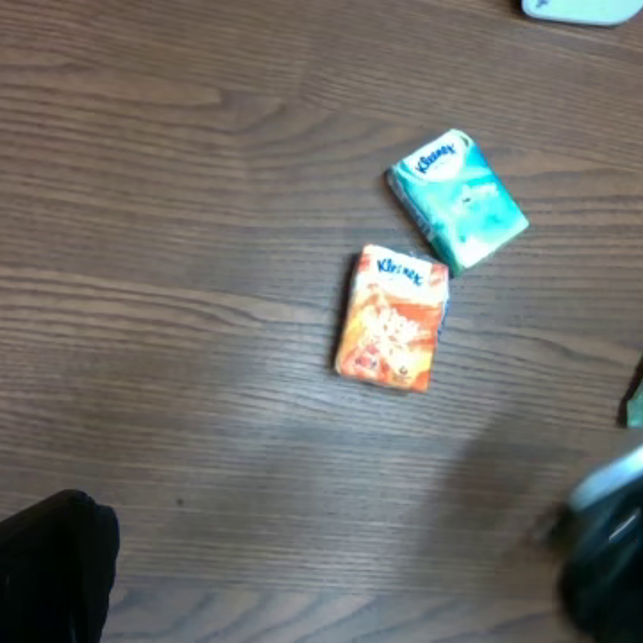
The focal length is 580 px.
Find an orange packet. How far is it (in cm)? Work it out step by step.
Position in the image: (399, 297)
Opposite edges: (379, 382), (408, 255)
Size in the image = sqrt((408 - 379)^2 + (382 - 255)^2) = 130 px
Physical size: about 7.2 cm
Depth = focal length * physical size / size in the image = 580 * 7.2 / 130 = 32.1 cm
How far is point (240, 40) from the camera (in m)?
0.350
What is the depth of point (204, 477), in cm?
31.4
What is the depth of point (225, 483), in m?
0.316
